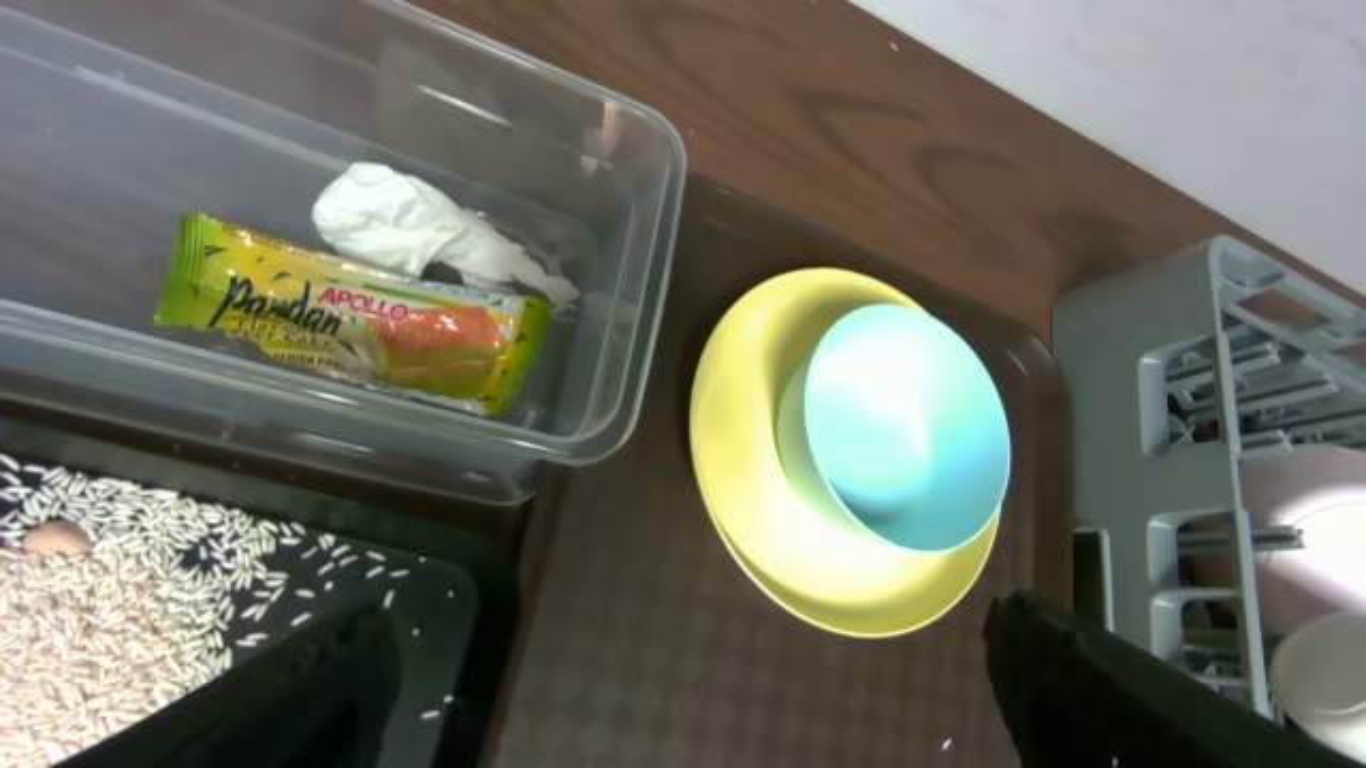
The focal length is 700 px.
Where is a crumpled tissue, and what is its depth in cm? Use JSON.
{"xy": [427, 225], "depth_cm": 27.5}
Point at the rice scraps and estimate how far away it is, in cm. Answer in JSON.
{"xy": [107, 619], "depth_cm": 22.8}
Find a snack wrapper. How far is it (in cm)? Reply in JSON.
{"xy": [351, 316], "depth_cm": 26.8}
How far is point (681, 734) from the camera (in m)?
0.29
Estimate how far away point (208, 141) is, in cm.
28.2
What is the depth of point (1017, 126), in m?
0.51
